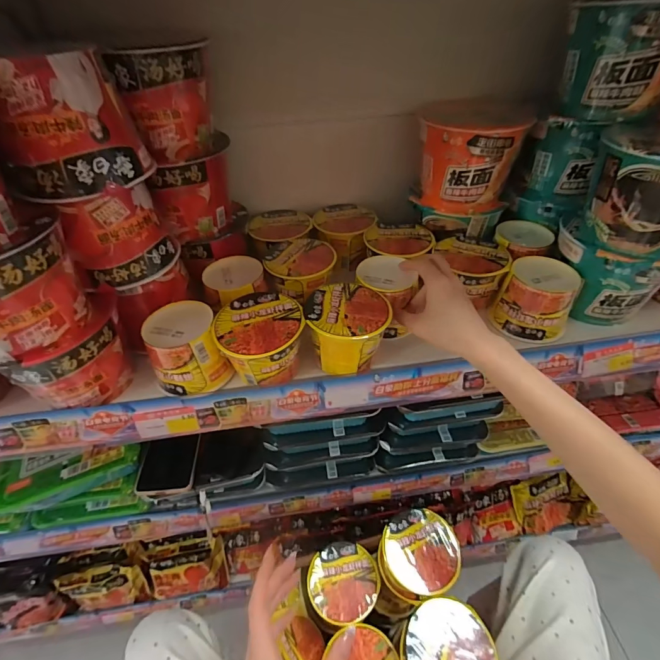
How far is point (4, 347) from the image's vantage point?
323mm

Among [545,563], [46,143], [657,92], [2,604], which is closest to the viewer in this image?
[46,143]

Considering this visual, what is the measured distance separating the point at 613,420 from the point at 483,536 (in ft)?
1.405

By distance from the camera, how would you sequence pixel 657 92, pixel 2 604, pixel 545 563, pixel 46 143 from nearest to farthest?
pixel 46 143, pixel 657 92, pixel 545 563, pixel 2 604

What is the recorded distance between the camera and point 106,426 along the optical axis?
42.2 cm

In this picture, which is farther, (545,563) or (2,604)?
(2,604)

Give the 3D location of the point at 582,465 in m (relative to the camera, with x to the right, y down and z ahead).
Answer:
(0.210, 0.113, 0.304)

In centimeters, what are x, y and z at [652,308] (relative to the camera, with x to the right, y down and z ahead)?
(47.0, -3.1, 53.3)

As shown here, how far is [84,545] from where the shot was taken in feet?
2.019

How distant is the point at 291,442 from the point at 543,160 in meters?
0.536

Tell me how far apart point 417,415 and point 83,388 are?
416mm

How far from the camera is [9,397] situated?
0.437 metres

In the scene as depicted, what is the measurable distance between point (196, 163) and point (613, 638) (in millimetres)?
1323

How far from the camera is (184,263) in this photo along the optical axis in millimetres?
500

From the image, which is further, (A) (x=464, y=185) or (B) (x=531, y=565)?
(B) (x=531, y=565)

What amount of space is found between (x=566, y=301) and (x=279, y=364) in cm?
35.4

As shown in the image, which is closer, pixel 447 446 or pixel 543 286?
pixel 543 286

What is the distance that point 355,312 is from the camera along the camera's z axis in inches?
16.28

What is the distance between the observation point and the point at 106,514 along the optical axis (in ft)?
1.896

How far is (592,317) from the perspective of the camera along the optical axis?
493mm

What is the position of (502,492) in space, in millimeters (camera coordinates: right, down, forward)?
(430, 403, 910)

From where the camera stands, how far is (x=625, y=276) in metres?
0.438

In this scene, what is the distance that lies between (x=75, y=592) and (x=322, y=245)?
2.886ft
